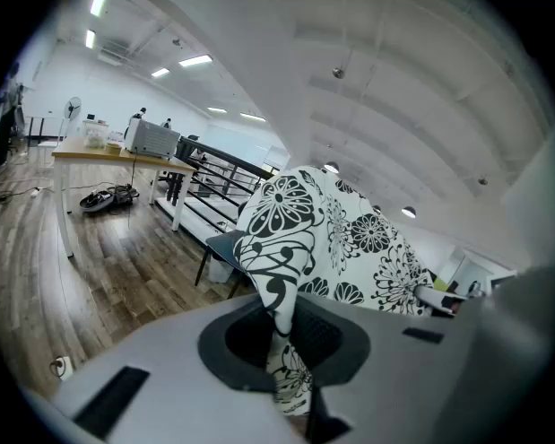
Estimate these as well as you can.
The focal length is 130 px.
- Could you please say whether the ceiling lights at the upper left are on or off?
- Switched on
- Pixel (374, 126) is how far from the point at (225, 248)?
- 4.43m
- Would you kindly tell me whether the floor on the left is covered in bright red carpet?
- No, the floor there has a brown wood-look surface.
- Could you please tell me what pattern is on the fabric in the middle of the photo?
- Black floral designs on white
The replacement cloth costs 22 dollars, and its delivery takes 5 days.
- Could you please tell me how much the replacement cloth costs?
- The replacement cloth costs 22 dollars.
